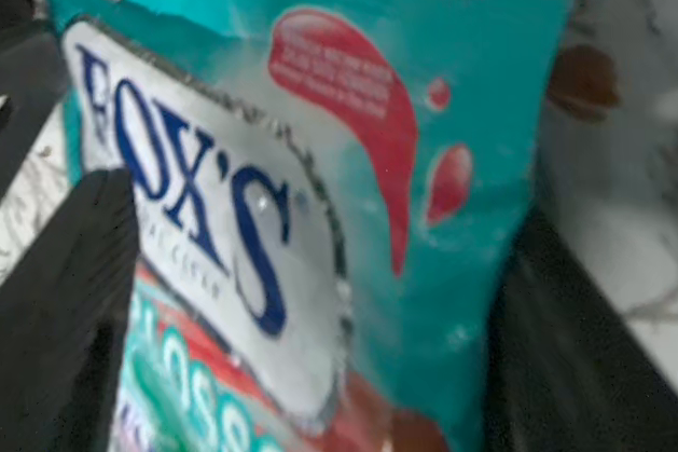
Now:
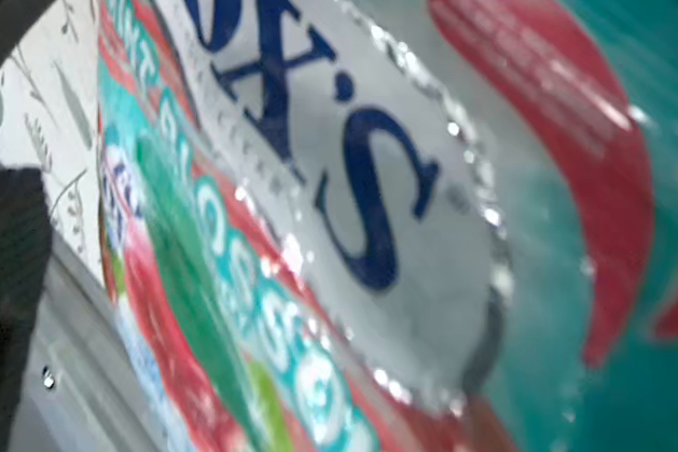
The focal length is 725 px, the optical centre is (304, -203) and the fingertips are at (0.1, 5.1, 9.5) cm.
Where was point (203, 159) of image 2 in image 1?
[166, 310]
